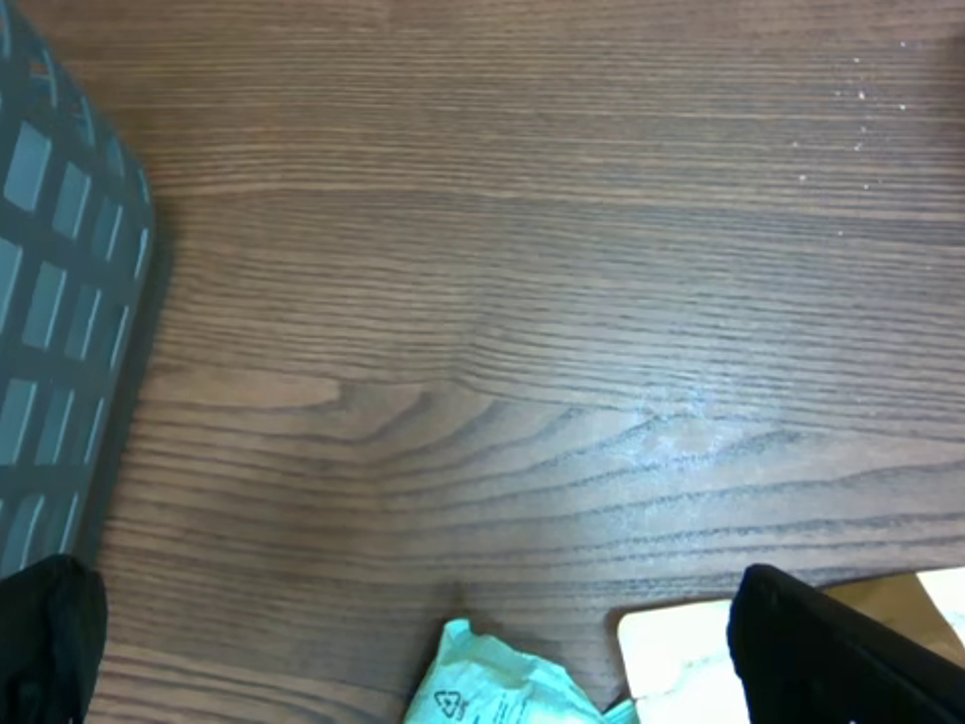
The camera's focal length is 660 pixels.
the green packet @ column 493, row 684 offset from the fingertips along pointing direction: 89 mm.
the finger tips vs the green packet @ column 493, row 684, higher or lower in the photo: Higher.
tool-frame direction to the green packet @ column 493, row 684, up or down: Down.
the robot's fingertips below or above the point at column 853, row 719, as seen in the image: Above.
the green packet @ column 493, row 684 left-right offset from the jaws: Right by 30 mm.
